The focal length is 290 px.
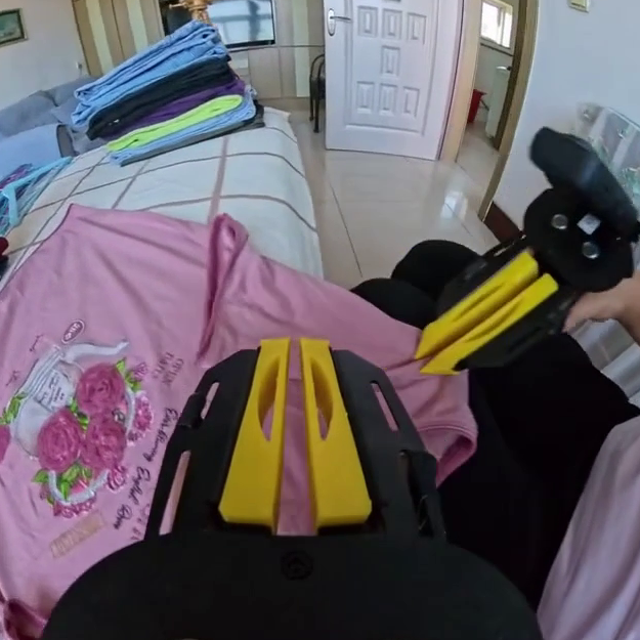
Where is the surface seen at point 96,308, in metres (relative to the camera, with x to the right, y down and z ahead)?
(-0.245, -0.018, 0.258)

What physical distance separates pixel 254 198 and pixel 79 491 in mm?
437

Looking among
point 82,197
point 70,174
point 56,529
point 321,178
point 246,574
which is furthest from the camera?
point 321,178

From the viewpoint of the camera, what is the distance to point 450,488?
211 millimetres

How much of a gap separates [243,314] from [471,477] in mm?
258

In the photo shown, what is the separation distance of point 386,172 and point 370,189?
14.12 inches

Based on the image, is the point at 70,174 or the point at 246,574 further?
the point at 70,174

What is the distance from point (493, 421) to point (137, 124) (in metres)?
0.889

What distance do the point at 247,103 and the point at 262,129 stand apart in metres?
0.080

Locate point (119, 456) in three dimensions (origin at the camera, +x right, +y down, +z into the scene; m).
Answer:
(-0.150, 0.102, 0.167)

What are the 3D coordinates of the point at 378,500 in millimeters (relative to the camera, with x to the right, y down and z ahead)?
(15, 43, 61)

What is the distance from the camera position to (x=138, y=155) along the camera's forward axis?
1.912ft

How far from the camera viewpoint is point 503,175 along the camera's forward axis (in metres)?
1.296

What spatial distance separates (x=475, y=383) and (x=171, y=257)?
1.204ft

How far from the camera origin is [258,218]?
1.277ft

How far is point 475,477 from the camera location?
211 mm

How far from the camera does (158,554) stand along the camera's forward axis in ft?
0.128

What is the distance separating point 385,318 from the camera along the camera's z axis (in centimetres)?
27.3

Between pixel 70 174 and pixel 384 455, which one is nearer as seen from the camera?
pixel 384 455

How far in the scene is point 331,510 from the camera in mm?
59

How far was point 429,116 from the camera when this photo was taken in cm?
190.1

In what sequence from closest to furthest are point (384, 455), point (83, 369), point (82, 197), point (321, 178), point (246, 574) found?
point (246, 574) → point (384, 455) → point (83, 369) → point (82, 197) → point (321, 178)
